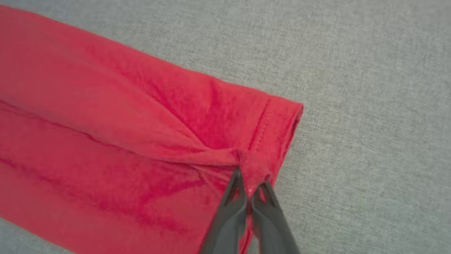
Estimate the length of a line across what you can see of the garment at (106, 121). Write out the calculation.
Physical span: about 13.9 cm
Edges: (64, 247), (132, 48)
Span in the image = sqrt((132 - 64)^2 + (247 - 48)^2) = 210 px
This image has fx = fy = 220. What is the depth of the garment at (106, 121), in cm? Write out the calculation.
Distance from the camera = focal length * physical span / span in the image = 220 * 13.9 / 210 = 14.6 cm
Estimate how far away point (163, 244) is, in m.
0.13
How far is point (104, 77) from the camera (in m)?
0.14
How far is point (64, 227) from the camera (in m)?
0.14
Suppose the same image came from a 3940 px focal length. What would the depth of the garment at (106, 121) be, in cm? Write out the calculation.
Distance from the camera = focal length * physical span / span in the image = 3940 * 13.9 / 210 = 260.8 cm
